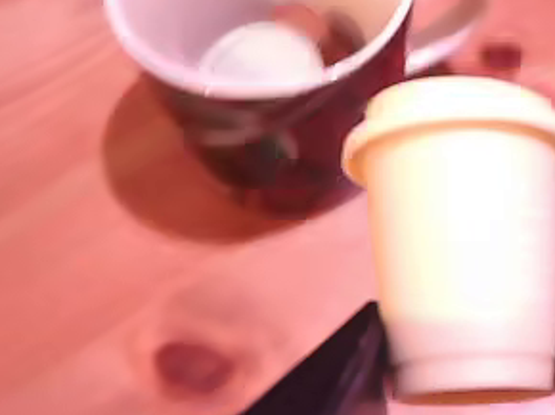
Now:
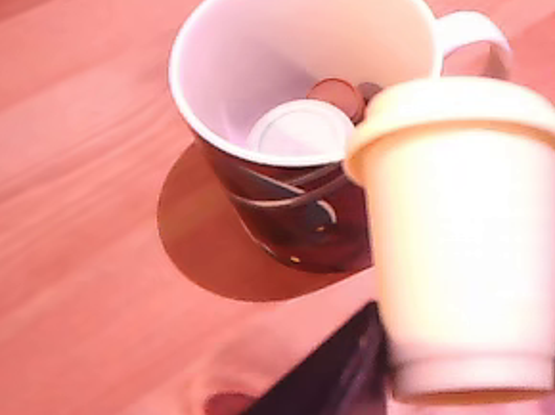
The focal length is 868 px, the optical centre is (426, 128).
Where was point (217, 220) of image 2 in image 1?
[167, 157]
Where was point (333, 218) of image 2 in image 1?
[296, 153]
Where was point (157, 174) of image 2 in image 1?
[102, 109]
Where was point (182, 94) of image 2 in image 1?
[124, 21]
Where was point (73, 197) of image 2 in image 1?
[8, 133]
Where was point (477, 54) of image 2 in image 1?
out of view
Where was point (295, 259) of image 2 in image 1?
[255, 198]
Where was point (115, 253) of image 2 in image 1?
[55, 193]
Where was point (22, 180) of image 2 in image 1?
out of view
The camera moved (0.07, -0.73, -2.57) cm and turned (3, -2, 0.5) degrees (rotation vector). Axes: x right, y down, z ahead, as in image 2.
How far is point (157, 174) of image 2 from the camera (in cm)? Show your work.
Same point in image 1: (102, 109)
Lens distortion: small
Corrected for the turn = (102, 109) rotated by (-3, 2, -0.5) degrees = (136, 157)
Parallax in x = 136 - 157 = -21 px
Pixels from centre = 136 - 426 = -290 px
Depth = (focal length × move right - pixels from centre × move ahead) / parallax = (868 × 0.07 - (-290) × (-2.57)) / (-21) = (60.76 - 745.3) / (-21) = -684.54 / (-21) = 32.6 cm
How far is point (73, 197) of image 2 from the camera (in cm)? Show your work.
Same point in image 1: (8, 133)
Lens distortion: small
Corrected for the turn = (8, 133) rotated by (-3, 2, -0.5) degrees = (44, 182)
Parallax in x = 44 - 73 = -29 px
Pixels from centre = 44 - 426 = -382 px
Depth = (focal length × move right - pixels from centre × move ahead) / parallax = (868 × 0.07 - (-382) × (-2.57)) / (-29) = (60.76 - 981.74) / (-29) = -920.98 / (-29) = 31.8 cm
